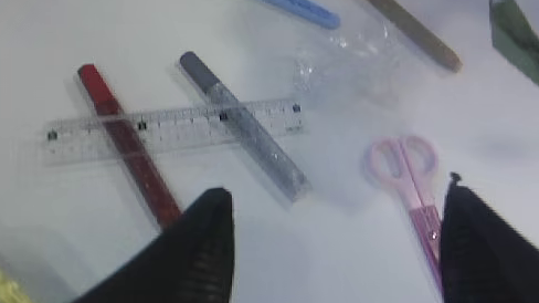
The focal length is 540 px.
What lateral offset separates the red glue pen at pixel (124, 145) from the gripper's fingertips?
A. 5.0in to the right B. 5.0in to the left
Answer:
B.
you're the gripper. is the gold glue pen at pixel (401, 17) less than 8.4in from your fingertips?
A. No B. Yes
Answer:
A.
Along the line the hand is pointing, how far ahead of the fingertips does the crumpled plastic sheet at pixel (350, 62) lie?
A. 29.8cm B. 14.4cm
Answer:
A.
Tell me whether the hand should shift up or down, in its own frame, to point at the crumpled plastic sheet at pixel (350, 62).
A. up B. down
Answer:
B.
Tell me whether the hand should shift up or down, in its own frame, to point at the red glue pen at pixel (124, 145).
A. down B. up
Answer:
A.
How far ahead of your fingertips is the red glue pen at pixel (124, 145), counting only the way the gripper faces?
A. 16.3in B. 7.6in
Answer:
B.
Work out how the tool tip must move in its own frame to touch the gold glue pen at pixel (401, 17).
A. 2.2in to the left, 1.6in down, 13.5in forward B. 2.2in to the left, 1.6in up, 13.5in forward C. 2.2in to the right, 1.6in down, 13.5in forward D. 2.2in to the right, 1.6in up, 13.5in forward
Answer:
C.
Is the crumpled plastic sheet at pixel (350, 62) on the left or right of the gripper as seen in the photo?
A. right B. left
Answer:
A.
